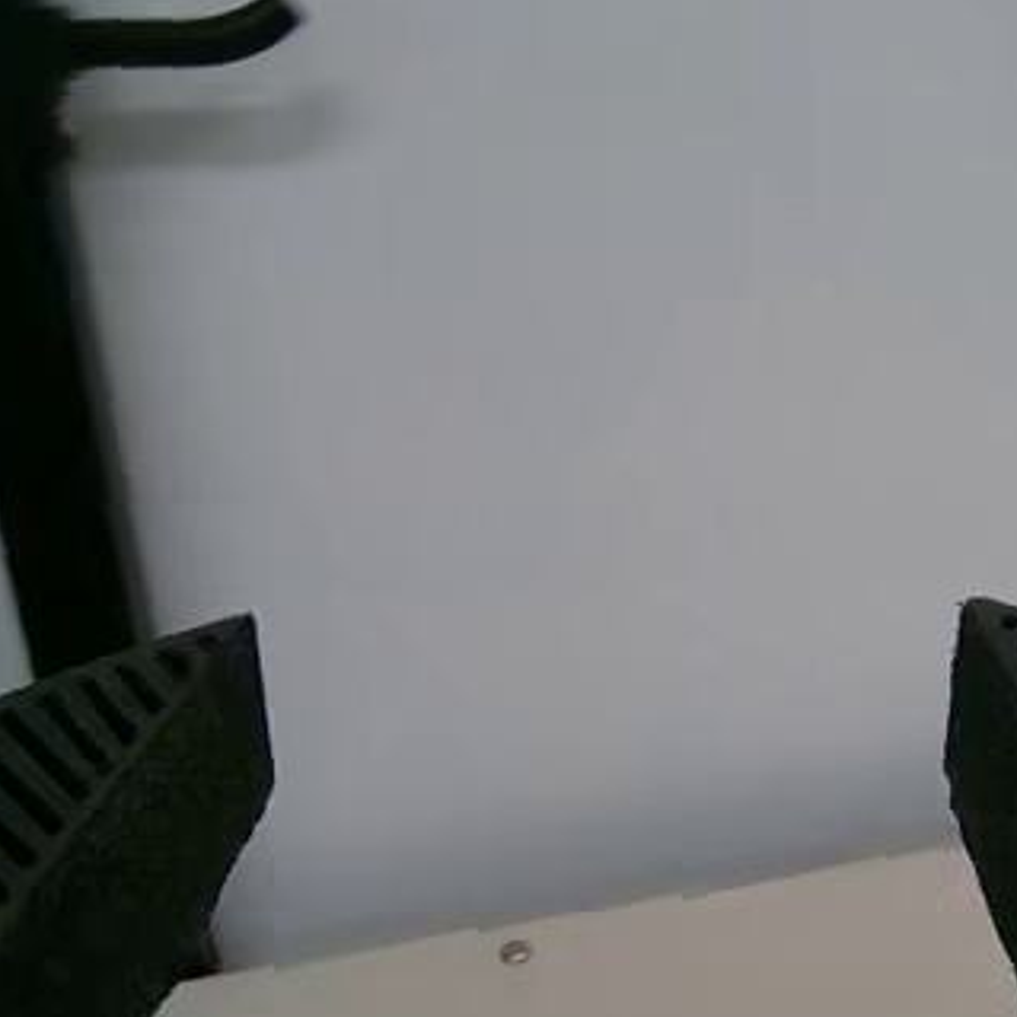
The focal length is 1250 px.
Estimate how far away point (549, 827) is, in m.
0.61
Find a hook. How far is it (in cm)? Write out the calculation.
Position in the image: (189, 39)
Edges: (48, 45), (302, 23)
Size in pixels = sqrt((302 - 48)^2 + (45 - 23)^2) = 255 px
Physical size: about 9.1 cm
Distance = focal length * physical size / size in pixels = 1250 * 9.1 / 255 = 44.6 cm
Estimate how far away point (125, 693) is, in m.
0.11
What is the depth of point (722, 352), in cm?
56.3
